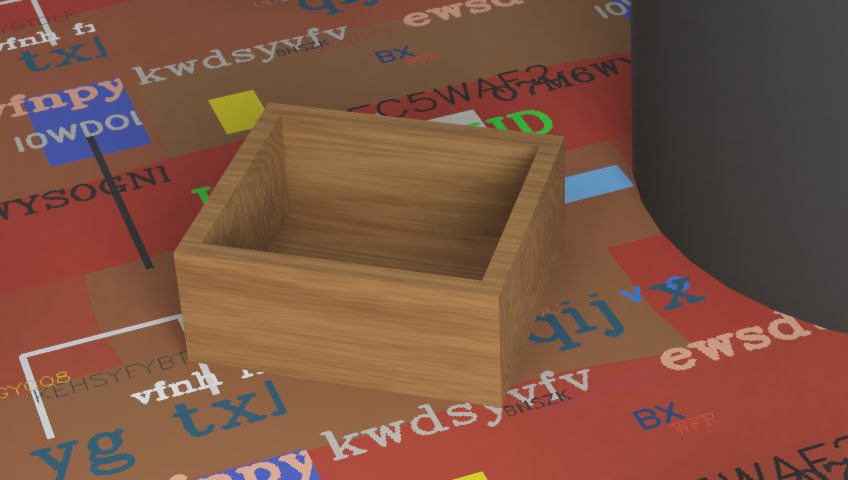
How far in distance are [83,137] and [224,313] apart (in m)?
0.140

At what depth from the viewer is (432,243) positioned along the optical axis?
639 mm

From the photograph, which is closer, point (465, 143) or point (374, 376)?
point (374, 376)

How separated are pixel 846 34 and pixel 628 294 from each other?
0.374 ft

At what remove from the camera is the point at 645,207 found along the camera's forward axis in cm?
65.4

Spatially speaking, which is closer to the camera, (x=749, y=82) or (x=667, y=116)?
(x=749, y=82)

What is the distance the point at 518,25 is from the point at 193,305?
212mm

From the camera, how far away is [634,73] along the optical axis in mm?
642

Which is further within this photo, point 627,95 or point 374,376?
point 627,95

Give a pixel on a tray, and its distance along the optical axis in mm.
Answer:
[378,220], 649 mm

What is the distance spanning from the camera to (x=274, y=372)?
59.5 cm

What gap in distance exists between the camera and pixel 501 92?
0.714 m

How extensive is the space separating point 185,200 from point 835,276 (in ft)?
0.686

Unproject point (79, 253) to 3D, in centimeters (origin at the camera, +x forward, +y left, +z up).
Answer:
(64.8, 10.7, -0.4)

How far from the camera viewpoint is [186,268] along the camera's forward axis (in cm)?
58.1

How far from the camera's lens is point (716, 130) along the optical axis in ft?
1.945

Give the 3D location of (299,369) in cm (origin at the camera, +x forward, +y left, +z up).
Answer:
(59.2, 3.5, -3.7)

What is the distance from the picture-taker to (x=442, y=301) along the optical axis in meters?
0.563
